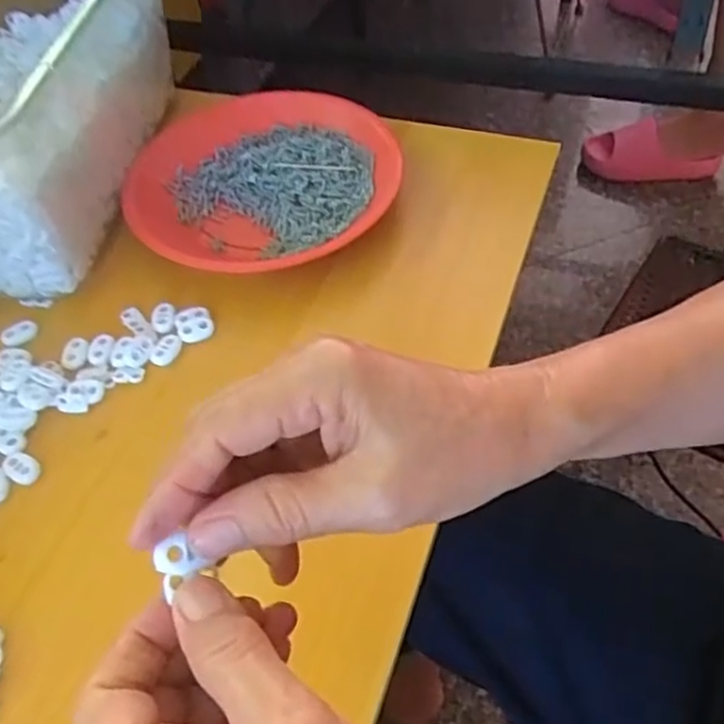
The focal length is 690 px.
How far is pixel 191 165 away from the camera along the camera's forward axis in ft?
1.766

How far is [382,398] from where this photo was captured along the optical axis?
0.737 ft

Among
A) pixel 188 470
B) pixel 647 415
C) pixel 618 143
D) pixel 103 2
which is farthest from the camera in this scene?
pixel 618 143

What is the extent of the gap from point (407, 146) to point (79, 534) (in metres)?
0.344

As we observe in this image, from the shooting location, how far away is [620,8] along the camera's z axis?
5.473 ft

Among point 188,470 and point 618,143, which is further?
point 618,143

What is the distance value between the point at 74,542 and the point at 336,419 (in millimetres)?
216

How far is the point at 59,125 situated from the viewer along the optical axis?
421mm

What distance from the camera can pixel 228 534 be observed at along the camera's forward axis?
228 mm

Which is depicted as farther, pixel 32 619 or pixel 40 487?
pixel 40 487

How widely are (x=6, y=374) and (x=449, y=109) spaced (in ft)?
3.878

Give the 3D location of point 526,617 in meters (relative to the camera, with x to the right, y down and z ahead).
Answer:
(0.091, 0.141, 0.383)

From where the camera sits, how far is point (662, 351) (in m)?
0.269

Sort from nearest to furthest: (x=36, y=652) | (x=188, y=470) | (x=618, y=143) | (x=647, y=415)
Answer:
(x=188, y=470), (x=647, y=415), (x=36, y=652), (x=618, y=143)

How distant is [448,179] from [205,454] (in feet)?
1.163

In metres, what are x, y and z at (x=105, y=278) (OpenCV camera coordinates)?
(-0.172, -0.056, 0.464)

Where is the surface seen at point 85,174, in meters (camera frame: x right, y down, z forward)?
(-0.178, -0.120, 0.444)

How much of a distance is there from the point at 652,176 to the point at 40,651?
1236 millimetres

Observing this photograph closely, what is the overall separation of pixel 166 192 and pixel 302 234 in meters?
0.120

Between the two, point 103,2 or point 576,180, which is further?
point 576,180

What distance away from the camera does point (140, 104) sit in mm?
523

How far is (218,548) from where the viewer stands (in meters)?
0.229

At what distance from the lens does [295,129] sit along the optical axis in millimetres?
550
